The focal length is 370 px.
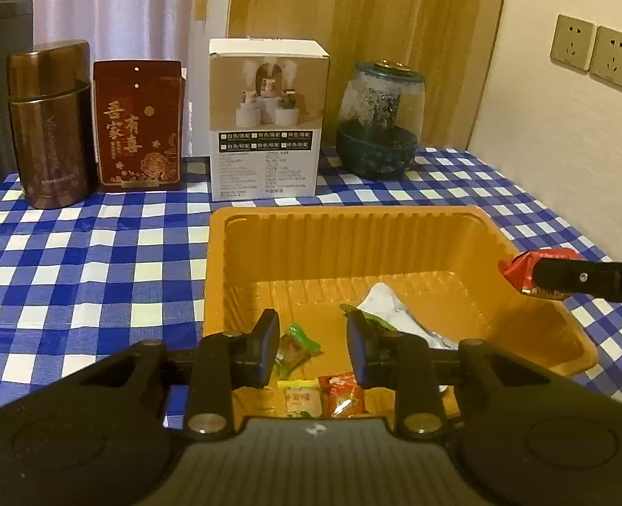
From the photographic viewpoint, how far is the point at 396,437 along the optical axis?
60 mm

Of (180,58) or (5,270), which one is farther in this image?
(180,58)

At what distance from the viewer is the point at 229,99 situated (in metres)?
0.368

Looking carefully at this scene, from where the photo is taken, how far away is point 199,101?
0.492 metres

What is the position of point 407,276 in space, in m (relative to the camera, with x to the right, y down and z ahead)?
(0.098, 0.025, 0.366)

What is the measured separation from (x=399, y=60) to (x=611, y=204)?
42.4 centimetres

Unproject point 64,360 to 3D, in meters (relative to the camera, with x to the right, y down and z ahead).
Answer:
(-0.188, 0.085, 0.228)

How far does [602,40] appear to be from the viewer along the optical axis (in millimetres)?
362

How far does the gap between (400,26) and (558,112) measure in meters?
0.309

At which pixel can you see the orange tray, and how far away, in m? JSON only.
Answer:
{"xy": [542, 310], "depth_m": 0.261}

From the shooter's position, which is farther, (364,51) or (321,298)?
(364,51)

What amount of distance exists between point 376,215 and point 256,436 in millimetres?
292

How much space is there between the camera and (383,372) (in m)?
0.098

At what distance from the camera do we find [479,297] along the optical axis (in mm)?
337

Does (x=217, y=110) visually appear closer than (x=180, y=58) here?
Yes

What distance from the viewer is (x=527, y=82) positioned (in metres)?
0.535

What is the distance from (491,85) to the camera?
2.023 ft

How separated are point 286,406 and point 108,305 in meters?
0.174
